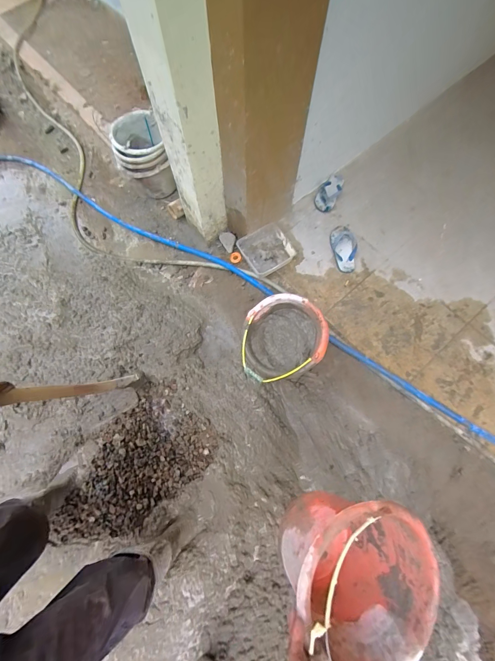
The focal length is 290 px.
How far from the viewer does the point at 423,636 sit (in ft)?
1.81

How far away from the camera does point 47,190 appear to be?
5.377 feet

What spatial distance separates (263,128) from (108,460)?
120.8 centimetres

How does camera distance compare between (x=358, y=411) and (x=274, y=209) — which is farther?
(x=274, y=209)

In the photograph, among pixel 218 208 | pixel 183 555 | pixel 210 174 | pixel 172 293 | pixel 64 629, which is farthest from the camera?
pixel 172 293

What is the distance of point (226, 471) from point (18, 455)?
2.500 ft

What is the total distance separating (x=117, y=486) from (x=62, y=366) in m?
0.53

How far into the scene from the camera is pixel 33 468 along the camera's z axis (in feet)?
3.39

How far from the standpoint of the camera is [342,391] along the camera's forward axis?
1.15 m

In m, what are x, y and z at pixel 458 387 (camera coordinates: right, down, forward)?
(0.814, 0.219, 1.161)

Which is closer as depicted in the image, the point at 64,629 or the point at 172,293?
the point at 64,629

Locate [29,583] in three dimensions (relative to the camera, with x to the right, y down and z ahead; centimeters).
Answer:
(-71.0, 82.2, 95.2)

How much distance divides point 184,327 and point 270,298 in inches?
16.46

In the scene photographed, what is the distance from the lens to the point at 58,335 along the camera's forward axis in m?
1.24

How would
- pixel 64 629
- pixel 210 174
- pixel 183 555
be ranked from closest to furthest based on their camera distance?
pixel 64 629 → pixel 183 555 → pixel 210 174

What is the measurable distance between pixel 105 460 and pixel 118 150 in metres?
1.27

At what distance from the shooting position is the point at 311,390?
1.16 meters

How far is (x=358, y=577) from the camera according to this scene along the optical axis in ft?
2.20

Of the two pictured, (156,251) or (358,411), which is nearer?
(358,411)

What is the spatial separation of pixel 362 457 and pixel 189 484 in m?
0.63

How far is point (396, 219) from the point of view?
1.43 meters

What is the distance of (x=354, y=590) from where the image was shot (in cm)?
65.7

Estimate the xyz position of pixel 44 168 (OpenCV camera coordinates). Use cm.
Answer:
(-120.6, -96.5, 166.4)
